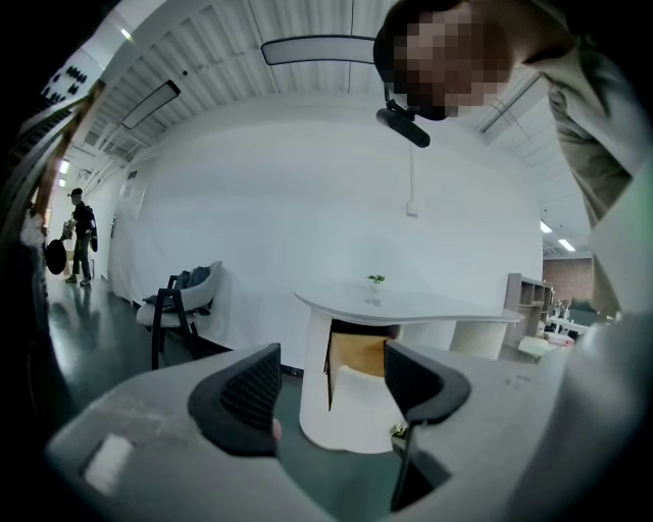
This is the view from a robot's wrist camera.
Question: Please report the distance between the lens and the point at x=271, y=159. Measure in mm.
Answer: Roughly 1011 mm.

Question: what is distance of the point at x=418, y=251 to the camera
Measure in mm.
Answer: Depth: 953 mm.

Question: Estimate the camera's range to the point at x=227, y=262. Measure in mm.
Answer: Approximately 1010 mm.

